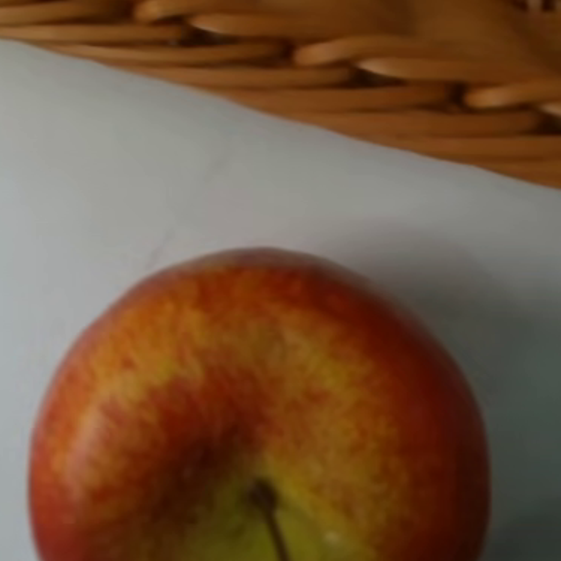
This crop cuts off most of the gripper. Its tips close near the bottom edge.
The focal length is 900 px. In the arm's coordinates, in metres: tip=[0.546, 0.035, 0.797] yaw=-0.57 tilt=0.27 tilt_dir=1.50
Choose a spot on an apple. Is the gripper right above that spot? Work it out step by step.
Apple: pixel (258, 458)
Where the gripper would land: (248, 501)
Offset right in the picture ~ 0.002 m
Offset up in the picture ~ 0.007 m
Picture right, in the arm's axes = (cos(yaw), sin(yaw)) = (cos(-0.57), sin(-0.57)) = (0.842, -0.540)
Picture up, in the arm's axes = (-sin(yaw), cos(yaw)) = (0.540, 0.842)
Move = offset right * picture right + offset up * picture up = 0.002 * (0.842, -0.540) + 0.007 * (0.540, 0.842) = (0.005, 0.005) m
Goal = tip + move = (0.546, 0.035) + (0.005, 0.005) = (0.551, 0.040) m
Length of the move = sqrt(0.005**2 + 0.005**2) = 0.007 m
Lined up (within 0.02 m)? 0.007 < 0.02, so yes
